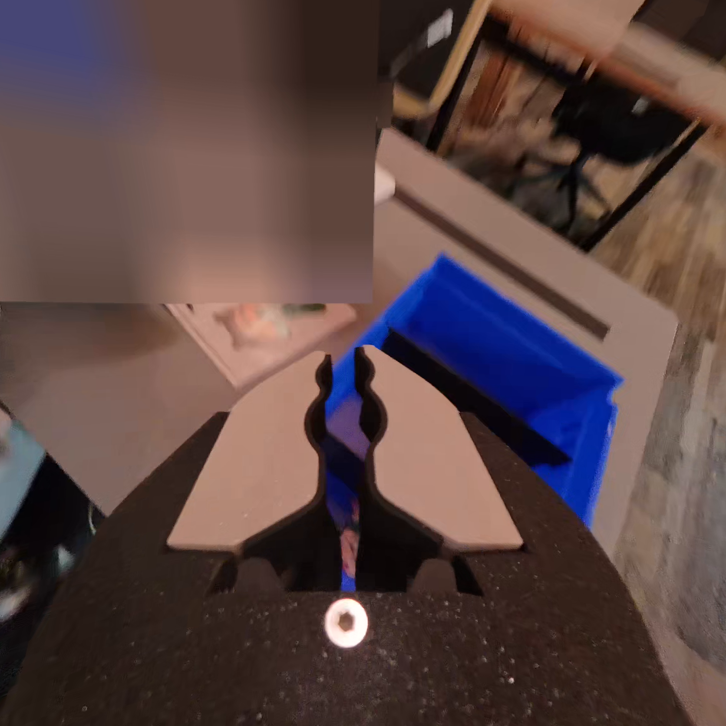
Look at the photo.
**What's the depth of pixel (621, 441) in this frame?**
17.2 in.

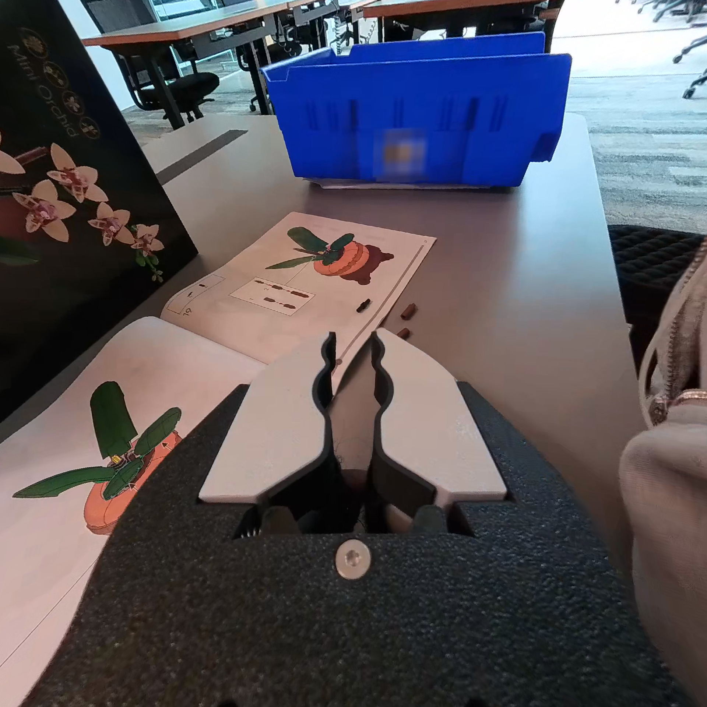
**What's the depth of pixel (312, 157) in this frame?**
13.8 in.

